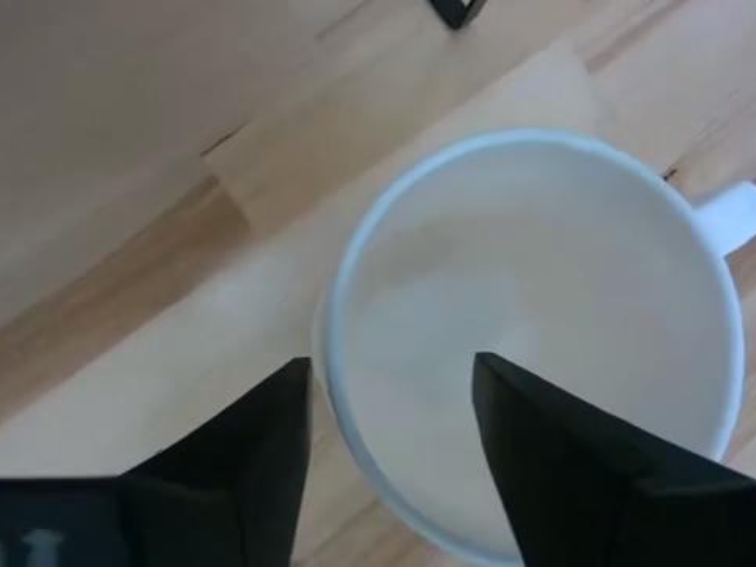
Checking alignment with the white mug at pixel <533, 254>: does the arm go left or right? Format: JSON
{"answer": "right"}
Would the hand remain short of the white mug at pixel <533, 254> following a 2.1 cm forward move along its axis? Format: JSON
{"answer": true}
